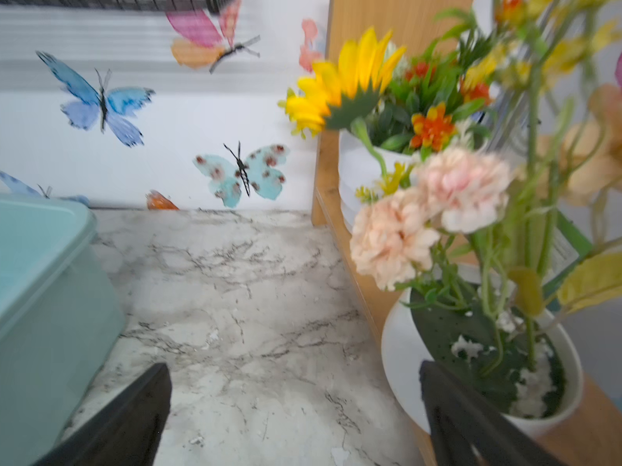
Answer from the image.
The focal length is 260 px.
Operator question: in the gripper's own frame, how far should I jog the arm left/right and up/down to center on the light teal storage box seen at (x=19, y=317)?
left 17.2 centimetres / down 3.2 centimetres
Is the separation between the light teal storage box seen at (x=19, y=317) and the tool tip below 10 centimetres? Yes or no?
no
